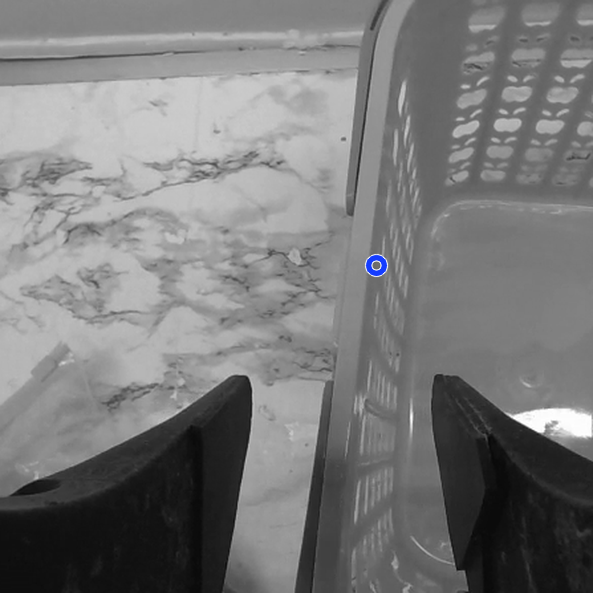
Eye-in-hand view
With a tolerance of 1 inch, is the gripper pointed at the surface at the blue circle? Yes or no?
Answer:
yes
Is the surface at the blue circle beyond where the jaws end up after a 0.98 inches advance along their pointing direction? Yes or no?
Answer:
yes
